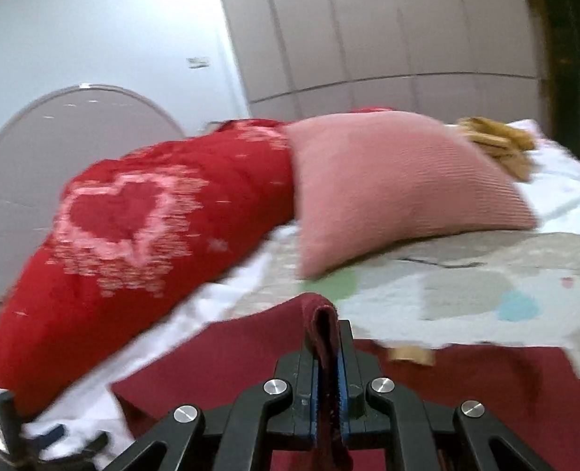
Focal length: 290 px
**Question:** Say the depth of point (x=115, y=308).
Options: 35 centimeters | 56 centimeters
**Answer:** 35 centimeters

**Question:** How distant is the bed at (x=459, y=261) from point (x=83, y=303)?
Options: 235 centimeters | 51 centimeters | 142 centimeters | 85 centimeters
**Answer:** 51 centimeters

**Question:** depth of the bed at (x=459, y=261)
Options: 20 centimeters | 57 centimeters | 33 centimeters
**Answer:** 33 centimeters

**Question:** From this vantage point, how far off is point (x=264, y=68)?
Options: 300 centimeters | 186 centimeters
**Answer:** 186 centimeters

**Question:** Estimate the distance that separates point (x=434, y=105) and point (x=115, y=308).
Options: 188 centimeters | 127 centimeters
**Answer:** 188 centimeters

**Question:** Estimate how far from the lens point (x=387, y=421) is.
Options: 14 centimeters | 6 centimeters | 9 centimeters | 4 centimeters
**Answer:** 6 centimeters

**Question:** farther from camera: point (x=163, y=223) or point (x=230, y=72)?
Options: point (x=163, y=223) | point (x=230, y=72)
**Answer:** point (x=230, y=72)

